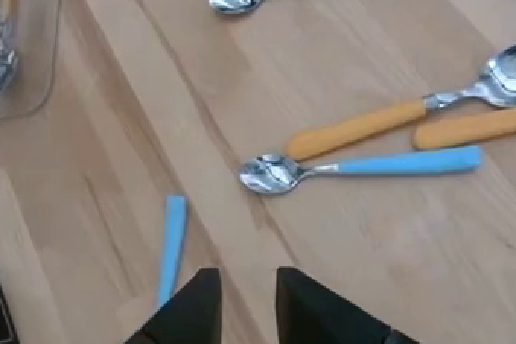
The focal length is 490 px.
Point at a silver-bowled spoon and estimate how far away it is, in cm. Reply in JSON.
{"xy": [273, 174], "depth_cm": 35.5}
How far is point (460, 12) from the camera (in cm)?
34.0
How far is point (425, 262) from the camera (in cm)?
31.4
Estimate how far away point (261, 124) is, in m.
0.38
